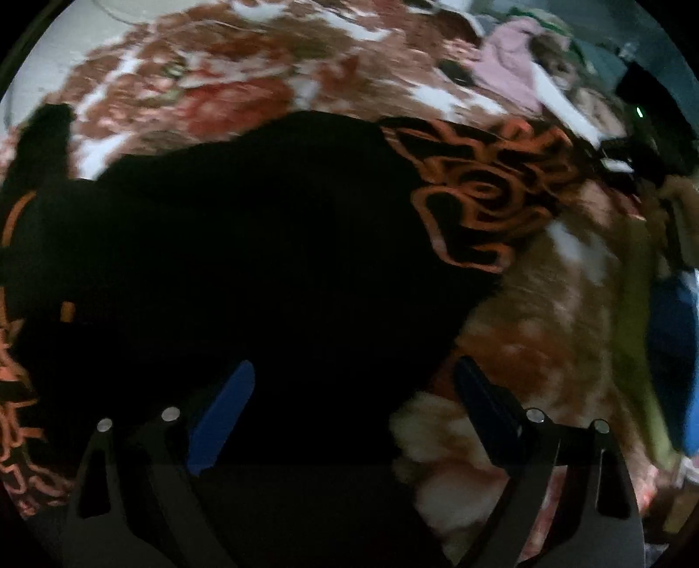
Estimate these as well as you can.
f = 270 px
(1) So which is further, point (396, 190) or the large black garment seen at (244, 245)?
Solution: point (396, 190)
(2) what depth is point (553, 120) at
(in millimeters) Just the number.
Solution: 396
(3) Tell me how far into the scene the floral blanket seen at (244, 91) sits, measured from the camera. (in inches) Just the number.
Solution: 9.3
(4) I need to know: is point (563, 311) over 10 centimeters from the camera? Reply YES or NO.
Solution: YES
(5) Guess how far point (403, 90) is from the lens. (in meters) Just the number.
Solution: 0.302
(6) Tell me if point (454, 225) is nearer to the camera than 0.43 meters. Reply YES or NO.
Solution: YES
